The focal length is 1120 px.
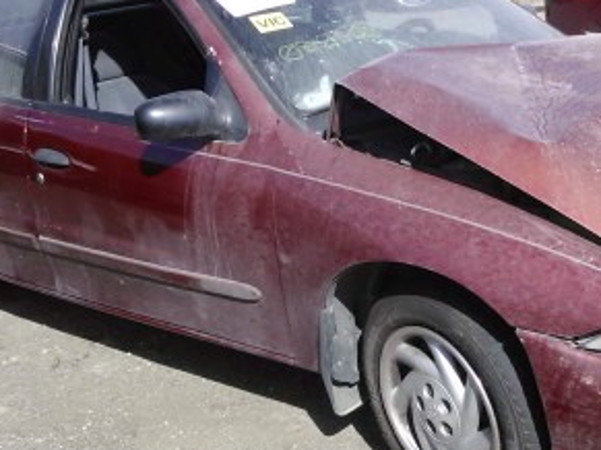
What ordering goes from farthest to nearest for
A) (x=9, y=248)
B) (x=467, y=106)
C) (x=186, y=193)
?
1. (x=9, y=248)
2. (x=186, y=193)
3. (x=467, y=106)

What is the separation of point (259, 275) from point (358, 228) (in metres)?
0.47

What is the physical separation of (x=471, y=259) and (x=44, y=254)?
6.33 feet

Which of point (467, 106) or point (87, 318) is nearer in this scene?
point (467, 106)

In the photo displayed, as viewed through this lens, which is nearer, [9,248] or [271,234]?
[271,234]

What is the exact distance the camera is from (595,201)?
2.65m

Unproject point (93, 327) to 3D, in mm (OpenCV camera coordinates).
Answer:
(-842, 419, 4742)

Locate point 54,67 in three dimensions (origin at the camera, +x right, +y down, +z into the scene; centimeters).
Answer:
(-85, -55, 403)

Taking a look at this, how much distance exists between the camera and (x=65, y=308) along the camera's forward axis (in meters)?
4.99

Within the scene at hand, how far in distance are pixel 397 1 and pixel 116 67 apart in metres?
1.11

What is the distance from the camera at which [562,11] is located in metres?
7.43

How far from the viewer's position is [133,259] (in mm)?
3788

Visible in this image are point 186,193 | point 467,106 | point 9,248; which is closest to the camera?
point 467,106

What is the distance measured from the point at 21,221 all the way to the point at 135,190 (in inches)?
27.7

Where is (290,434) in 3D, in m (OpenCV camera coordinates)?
(-0.03, 0.68, 3.70)

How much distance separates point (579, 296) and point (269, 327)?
3.74 feet

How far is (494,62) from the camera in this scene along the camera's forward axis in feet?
10.8

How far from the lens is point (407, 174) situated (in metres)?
3.04

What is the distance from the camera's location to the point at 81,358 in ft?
14.6

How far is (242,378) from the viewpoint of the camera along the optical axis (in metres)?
4.13

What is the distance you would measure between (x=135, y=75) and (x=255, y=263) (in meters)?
1.25

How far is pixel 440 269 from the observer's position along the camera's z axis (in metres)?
2.82

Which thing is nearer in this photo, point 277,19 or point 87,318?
point 277,19
